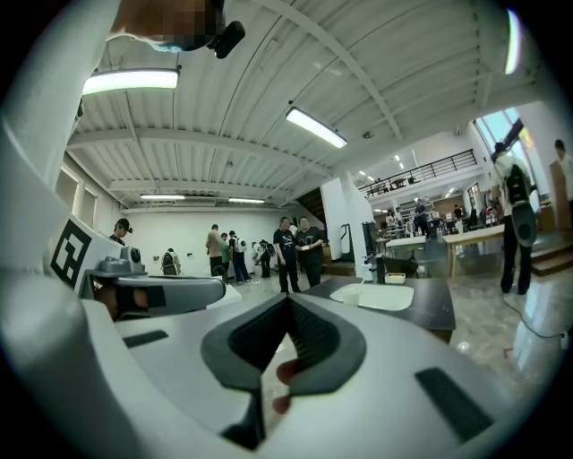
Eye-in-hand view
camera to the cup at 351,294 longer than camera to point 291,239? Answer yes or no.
No.
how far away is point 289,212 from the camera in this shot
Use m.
4.85
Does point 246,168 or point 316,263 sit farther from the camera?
point 246,168
